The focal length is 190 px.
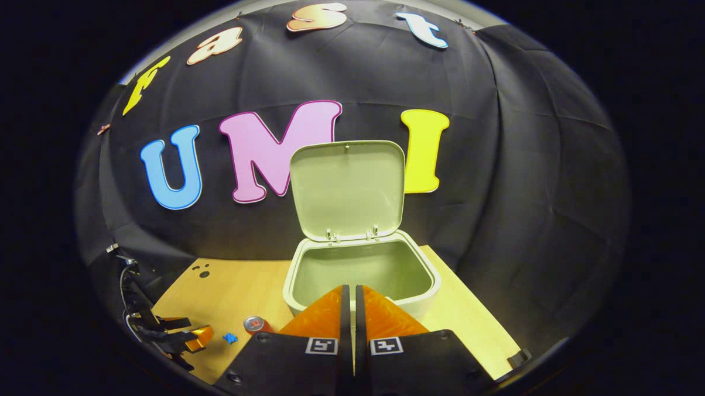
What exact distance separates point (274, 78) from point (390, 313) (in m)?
0.591

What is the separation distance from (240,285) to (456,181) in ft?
2.934

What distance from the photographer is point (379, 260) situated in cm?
38.5

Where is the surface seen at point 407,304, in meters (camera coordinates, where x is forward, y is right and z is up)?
(0.175, 0.064, -0.137)

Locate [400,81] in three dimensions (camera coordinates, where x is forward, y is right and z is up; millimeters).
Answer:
(425, 136, 380)

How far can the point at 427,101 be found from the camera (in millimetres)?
456

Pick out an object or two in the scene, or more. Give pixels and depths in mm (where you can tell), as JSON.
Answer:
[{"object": "can", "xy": [256, 324], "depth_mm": 274}, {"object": "paper", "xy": [229, 337]}, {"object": "raised lid", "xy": [347, 188], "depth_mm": 313}]

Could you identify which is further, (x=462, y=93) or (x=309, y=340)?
(x=462, y=93)

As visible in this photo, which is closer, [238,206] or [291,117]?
[291,117]

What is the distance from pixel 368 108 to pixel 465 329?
72.5cm

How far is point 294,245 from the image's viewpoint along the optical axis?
25.04 inches

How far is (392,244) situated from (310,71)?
0.535 m

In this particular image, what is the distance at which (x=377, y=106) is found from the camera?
1.484 feet

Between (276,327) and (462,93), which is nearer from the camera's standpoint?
(276,327)

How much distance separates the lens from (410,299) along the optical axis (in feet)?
0.592

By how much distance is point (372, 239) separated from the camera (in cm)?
34.7

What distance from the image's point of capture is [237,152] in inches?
17.65

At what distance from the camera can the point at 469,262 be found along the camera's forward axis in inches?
28.18
